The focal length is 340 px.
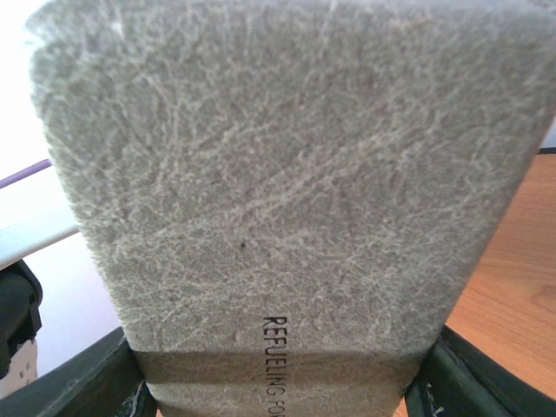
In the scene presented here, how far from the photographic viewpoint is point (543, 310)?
0.298 metres

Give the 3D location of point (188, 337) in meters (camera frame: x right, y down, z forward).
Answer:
(-0.018, 0.026, 0.069)

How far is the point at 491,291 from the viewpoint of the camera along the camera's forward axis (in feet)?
1.132

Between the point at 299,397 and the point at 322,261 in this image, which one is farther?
the point at 299,397

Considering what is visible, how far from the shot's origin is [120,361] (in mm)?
64

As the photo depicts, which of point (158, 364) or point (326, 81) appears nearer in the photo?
point (326, 81)

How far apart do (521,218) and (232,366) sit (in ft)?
1.402

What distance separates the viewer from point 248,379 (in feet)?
0.255

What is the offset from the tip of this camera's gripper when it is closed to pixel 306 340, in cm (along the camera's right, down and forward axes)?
(0.4, -0.5, -2.6)

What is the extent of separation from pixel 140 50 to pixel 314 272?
42mm

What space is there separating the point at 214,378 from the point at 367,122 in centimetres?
6.6

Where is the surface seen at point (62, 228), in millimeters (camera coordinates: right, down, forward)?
(-175, 17, 274)

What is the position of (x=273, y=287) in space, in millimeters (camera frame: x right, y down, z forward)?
(-1, 15, 61)

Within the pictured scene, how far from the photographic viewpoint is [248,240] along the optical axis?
55mm

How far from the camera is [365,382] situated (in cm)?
7.8

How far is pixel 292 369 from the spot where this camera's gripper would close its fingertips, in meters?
0.021

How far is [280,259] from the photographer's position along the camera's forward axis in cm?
5.8

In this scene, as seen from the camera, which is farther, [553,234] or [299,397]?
[553,234]

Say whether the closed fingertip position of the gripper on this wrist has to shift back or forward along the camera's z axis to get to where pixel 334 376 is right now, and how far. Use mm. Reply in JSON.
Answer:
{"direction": "back", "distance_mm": 19}

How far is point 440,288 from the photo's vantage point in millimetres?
62

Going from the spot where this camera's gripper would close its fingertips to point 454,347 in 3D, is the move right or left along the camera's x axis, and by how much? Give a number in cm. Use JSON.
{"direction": "right", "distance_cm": 3.4}

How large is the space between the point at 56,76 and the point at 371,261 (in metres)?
0.053

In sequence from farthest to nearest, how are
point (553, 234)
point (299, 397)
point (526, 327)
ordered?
point (553, 234), point (526, 327), point (299, 397)

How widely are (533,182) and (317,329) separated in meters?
0.466

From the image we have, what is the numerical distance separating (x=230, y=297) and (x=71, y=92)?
0.134ft

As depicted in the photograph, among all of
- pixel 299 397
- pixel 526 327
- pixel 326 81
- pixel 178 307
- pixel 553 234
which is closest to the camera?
pixel 326 81

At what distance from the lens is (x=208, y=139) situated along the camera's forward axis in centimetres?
4.6
